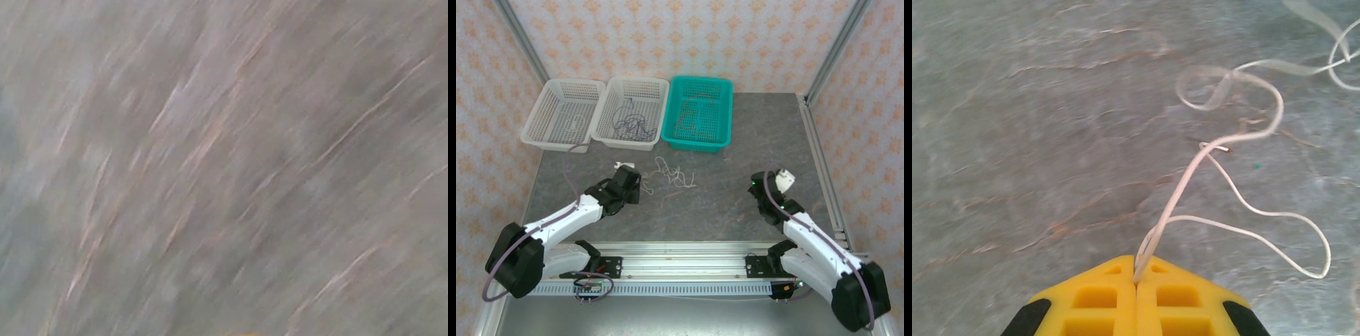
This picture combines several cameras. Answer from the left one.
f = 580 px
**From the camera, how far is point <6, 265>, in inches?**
around 9.0in

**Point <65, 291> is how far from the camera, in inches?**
around 8.4in

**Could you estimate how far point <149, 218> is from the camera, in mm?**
around 210mm

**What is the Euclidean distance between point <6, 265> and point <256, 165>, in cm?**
around 10.7cm

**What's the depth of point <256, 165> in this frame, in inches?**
around 7.9in

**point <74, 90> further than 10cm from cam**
yes

